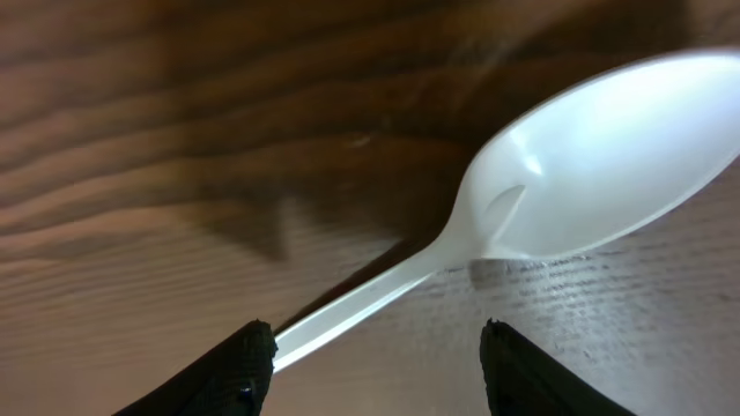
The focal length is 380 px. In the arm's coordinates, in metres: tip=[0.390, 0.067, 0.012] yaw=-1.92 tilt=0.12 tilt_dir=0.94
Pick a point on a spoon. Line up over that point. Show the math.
Spoon: pixel (618, 149)
Going straight down, the gripper lands at: (376, 295)
Error right in the picture: about 0.052 m
Error up in the picture: about 0.050 m
Picture right, in the arm's axes = (cos(yaw), sin(yaw)) = (cos(-1.92), sin(-1.92)) = (-0.342, -0.940)
Picture up, in the arm's axes = (-sin(yaw), cos(yaw)) = (0.940, -0.342)
Move = error right * picture right + error up * picture up = 0.052 * (-0.342, -0.940) + 0.050 * (0.940, -0.342) = (0.029, -0.066) m
Target = tip + move = (0.390, 0.067) + (0.029, -0.066) = (0.419, 0.001) m
Distance to move = sqrt(0.029^2 + (-0.066)^2) = 0.072 m
Already lined up (within 0.02 m)? 0.072 >= 0.02, so no
